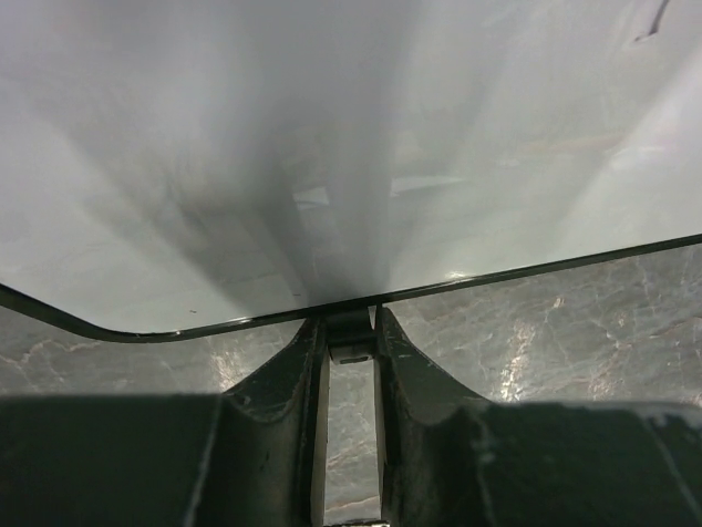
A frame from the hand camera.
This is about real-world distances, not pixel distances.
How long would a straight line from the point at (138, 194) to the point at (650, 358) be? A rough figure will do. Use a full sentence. The 3D distance between the point at (138, 194) and the point at (650, 358) comes to 21cm.
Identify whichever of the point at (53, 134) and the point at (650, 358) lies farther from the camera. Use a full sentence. Of the point at (53, 134) and the point at (650, 358), the more remote from the camera is the point at (650, 358).
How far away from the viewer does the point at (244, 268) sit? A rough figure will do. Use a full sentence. The scene depth at the point at (244, 268) is 13cm.
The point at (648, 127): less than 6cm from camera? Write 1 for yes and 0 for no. 0
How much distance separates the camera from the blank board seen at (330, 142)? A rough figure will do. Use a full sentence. Relative to the camera, the blank board seen at (330, 142) sits at a depth of 10cm.
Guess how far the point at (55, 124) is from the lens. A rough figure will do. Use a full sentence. In camera coordinates, the point at (55, 124) has a depth of 9cm.
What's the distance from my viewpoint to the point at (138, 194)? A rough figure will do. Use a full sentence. The estimated depth of the point at (138, 194) from the camera is 11cm.
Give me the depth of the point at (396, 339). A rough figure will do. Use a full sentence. The point at (396, 339) sits 11cm from the camera.
